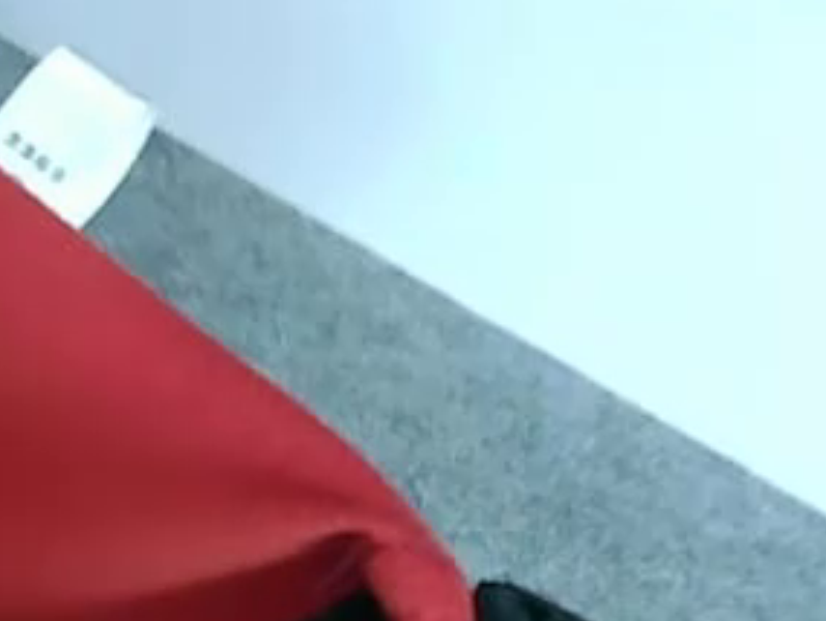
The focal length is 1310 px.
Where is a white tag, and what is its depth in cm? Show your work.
Location: (68, 134)
Endpoints: (15, 91), (122, 175)
Span in pixels = sqrt((122 - 15)^2 + (175 - 91)^2) = 136 px
Real span: about 5.5 cm
Distance from the camera = focal length * real span / span in pixels = 1310 * 5.5 / 136 = 53.0 cm
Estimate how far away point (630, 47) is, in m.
0.437
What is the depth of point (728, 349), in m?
0.499
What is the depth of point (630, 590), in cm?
48.3
